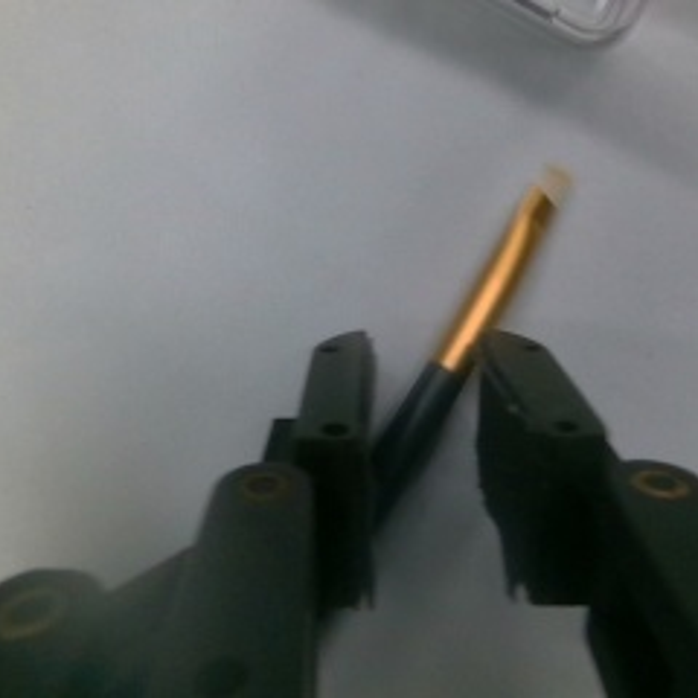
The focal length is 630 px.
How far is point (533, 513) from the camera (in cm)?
7.3
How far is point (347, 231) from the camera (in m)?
0.116
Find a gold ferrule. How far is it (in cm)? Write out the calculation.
Location: (487, 303)
Opposite edges: (448, 370), (546, 195)
Apparent size = √((546 - 448)² + (370 - 195)²) = 201 px
Actual size ≈ 3.7 cm
Distance = focal length · actual size / apparent size = 630 · 3.7 / 201 = 11.6 cm
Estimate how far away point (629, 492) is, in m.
0.066
